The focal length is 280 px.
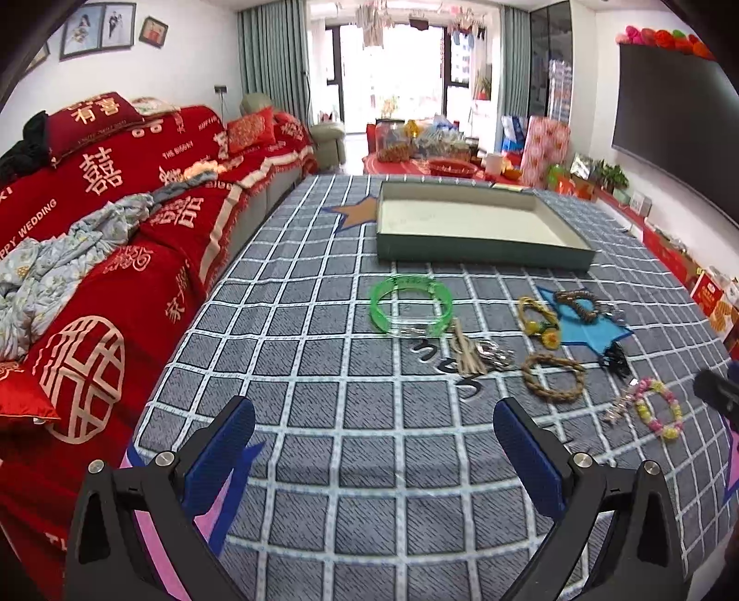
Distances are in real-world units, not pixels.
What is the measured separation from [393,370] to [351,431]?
58 millimetres

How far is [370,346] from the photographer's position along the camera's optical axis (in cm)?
22.8

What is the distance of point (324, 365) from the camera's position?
0.215 m

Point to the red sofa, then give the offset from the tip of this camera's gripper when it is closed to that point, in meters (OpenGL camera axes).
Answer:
(150, 289), offset (-0.599, 0.108, -0.463)

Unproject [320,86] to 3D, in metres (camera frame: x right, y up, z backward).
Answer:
(-0.770, 3.357, -3.123)

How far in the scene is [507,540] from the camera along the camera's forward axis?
11.2 cm

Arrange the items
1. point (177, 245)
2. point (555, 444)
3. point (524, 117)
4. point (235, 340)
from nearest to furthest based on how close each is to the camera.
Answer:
point (555, 444) → point (235, 340) → point (177, 245) → point (524, 117)

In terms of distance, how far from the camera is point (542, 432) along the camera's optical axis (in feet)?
0.245

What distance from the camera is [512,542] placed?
11.1cm

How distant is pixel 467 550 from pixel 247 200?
1.349 m

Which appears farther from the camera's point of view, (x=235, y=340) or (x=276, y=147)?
(x=276, y=147)

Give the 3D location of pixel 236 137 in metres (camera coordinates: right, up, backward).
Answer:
(-1.058, 1.391, -1.710)

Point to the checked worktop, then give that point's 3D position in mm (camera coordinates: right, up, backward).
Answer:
[323,384], at (-36, -50, -202)

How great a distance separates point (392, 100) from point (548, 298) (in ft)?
15.904

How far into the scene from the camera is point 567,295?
25.4cm

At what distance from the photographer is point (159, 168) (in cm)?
108.7

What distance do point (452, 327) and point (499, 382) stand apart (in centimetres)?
6.6

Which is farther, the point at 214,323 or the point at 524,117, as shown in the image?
the point at 524,117

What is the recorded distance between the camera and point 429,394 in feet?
0.635
